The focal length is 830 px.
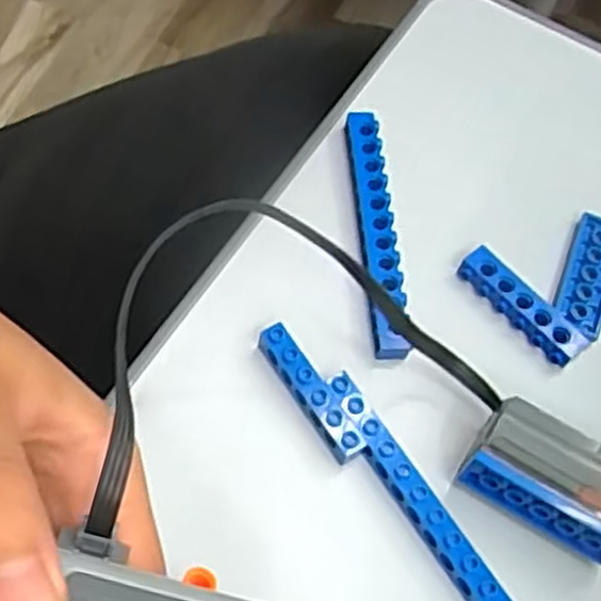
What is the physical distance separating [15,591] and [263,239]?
161 millimetres

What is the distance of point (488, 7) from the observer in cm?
34.8

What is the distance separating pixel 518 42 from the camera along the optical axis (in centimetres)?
35.4

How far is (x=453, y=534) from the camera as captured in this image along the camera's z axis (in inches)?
9.20

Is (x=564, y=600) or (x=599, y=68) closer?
(x=564, y=600)

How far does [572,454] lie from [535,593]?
0.139ft

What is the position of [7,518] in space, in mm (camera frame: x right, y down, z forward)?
(-53, 39, 144)

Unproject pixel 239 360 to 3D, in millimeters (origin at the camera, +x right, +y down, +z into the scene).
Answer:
(-20, 20, 266)

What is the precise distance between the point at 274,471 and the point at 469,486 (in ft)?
0.192

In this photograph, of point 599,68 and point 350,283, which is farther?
point 599,68

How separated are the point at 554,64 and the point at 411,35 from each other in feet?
0.196

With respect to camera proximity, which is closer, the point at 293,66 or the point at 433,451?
the point at 433,451

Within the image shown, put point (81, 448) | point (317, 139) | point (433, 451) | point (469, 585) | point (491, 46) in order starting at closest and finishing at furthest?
point (81, 448) → point (469, 585) → point (433, 451) → point (317, 139) → point (491, 46)

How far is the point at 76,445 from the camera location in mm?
194

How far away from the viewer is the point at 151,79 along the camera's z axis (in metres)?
0.408

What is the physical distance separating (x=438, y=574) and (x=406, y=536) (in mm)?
14

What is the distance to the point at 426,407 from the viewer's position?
0.263 m

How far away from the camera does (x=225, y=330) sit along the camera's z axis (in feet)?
0.887

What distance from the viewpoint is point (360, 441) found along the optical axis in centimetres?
24.5

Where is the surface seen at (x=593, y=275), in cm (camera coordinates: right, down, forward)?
(9.8, -0.8, 28.8)

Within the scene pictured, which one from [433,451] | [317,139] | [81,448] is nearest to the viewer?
[81,448]

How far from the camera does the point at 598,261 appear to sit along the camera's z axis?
0.292m
